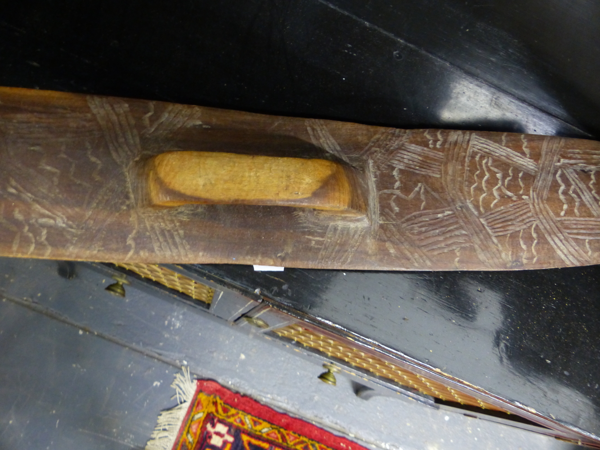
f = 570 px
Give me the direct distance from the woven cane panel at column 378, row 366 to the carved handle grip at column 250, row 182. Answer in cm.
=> 23.1 cm
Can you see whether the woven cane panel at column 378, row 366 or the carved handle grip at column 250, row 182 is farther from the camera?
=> the woven cane panel
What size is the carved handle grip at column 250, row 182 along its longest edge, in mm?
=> 141 mm
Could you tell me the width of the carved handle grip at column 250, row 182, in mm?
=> 30 mm
